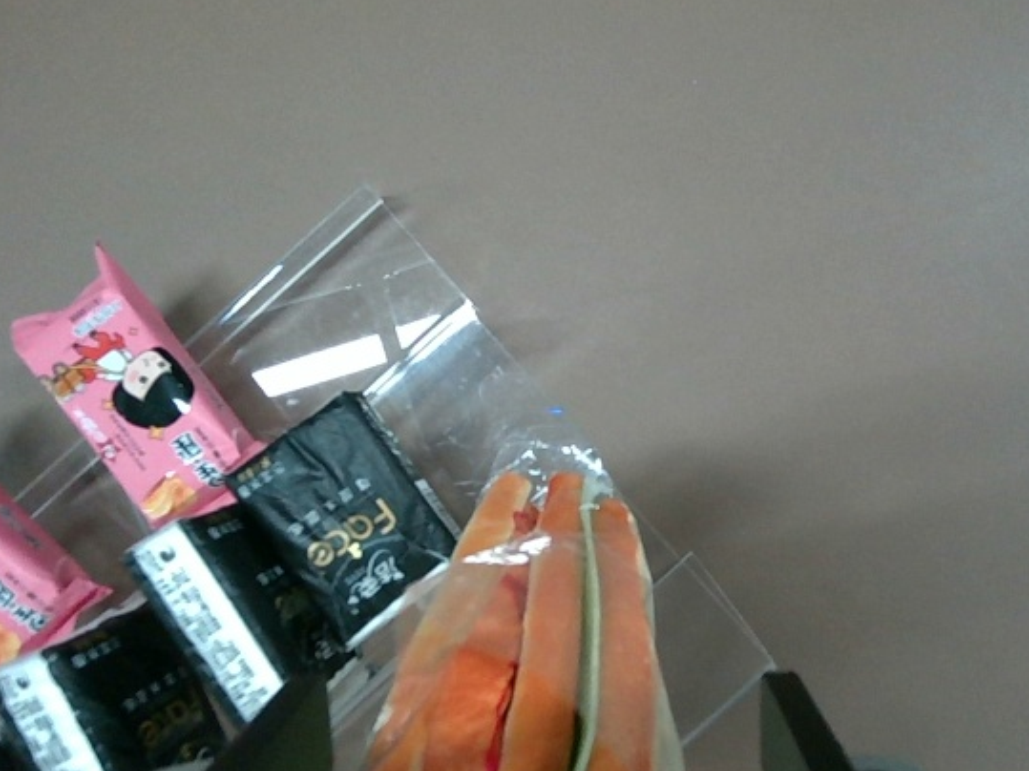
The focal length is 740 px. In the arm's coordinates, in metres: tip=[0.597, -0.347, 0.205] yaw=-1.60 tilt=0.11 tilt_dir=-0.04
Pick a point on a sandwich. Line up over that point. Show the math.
Sandwich: pixel (535, 638)
Spot straight below the gripper: (552, 681)
Gap right in the picture ≈ -0.002 m
Gap up in the picture ≈ 0.011 m
Picture right, in the arm's axes = (cos(yaw), sin(yaw)) = (cos(-1.60), sin(-1.60)) = (-0.029, -1.000)
Picture up, in the arm's axes = (-sin(yaw), cos(yaw)) = (1.000, -0.029)
Move = gap right × picture right + gap up × picture up = -0.002 × (-0.029, -1.000) + 0.011 × (1.000, -0.029) = (0.011, 0.002) m
New position = tip + move = (0.597, -0.347) + (0.011, 0.002) = (0.608, -0.345) m
Length of the move = √(0.011² + 0.002²) = 0.011 m
Already lined up (within 0.02 m)? 0.011 < 0.02, so yes
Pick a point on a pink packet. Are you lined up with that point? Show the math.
Pink packet: pixel (130, 382)
Spot straight below the gripper: (552, 681)
Gap right in the picture ≈ -0.179 m
Gap up in the picture ≈ 0.074 m
Picture right, in the arm's axes = (cos(yaw), sin(yaw)) = (cos(-1.60), sin(-1.60)) = (-0.029, -1.000)
Picture up, in the arm's axes = (-sin(yaw), cos(yaw)) = (1.000, -0.029)
Move = gap right × picture right + gap up × picture up = -0.179 × (-0.029, -1.000) + 0.074 × (1.000, -0.029) = (0.079, 0.177) m
New position = tip + move = (0.597, -0.347) + (0.079, 0.177) = (0.676, -0.170) m
Length of the move = √(0.079² + 0.177²) = 0.194 m
Lined up (within 0.02 m)? 0.194 ≥ 0.02, so no
